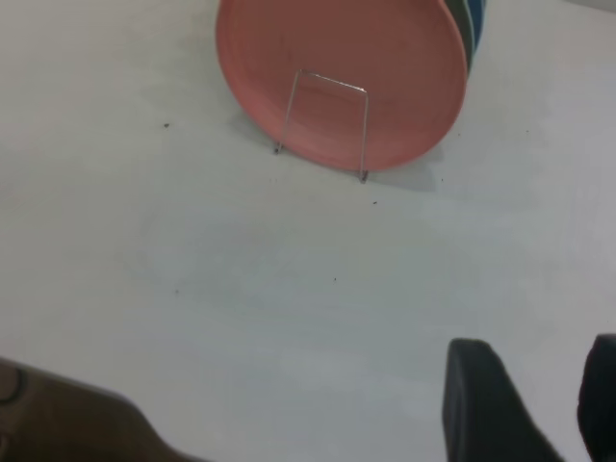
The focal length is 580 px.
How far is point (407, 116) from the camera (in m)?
0.497
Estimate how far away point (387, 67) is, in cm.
48.1
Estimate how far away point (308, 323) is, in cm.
44.9
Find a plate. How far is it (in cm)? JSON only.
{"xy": [366, 47], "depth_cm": 47.6}
